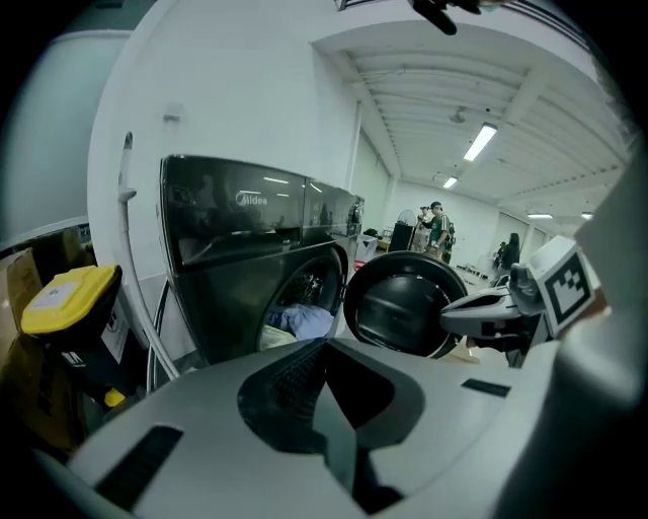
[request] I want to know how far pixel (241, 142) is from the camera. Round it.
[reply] 27 in
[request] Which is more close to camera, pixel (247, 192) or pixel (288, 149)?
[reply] pixel (247, 192)
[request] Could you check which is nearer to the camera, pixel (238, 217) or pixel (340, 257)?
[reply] pixel (238, 217)
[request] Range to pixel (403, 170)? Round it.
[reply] 179 in
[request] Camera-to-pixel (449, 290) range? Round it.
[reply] 15 in
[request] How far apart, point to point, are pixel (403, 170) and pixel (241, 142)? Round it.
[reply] 224 in
